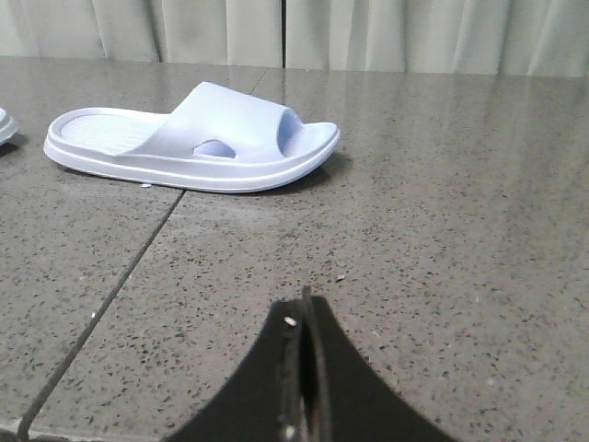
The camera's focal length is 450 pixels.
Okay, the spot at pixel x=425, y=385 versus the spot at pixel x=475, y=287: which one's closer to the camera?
the spot at pixel x=425, y=385
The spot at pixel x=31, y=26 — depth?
73.3 centimeters
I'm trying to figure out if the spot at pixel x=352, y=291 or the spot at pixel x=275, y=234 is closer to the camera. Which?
the spot at pixel x=352, y=291
